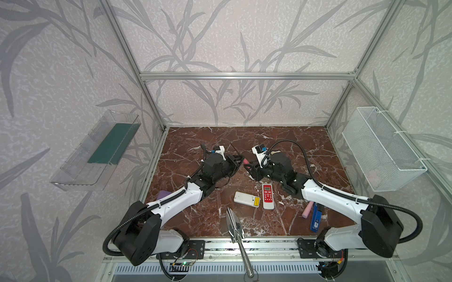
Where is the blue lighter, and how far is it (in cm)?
(316, 215), 81.6 cm
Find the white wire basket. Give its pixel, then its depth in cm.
(388, 162), 63.8 cm
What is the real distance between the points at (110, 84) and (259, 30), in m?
0.729
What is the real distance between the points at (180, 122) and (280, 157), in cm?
88.3
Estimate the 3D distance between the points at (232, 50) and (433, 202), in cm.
102.9
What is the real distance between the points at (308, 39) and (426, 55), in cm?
44.7
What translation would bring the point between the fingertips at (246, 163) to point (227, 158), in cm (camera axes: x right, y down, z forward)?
-8.6, -3.1, -7.0
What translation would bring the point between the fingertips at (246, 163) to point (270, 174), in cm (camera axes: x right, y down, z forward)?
9.1, 3.0, -10.9
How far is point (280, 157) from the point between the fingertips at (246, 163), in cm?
21.3
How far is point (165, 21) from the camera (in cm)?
78.9
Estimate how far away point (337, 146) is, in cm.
118.6
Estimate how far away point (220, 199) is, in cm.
90.7
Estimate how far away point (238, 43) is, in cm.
86.8
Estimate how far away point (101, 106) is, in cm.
73.6
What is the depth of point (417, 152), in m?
0.635
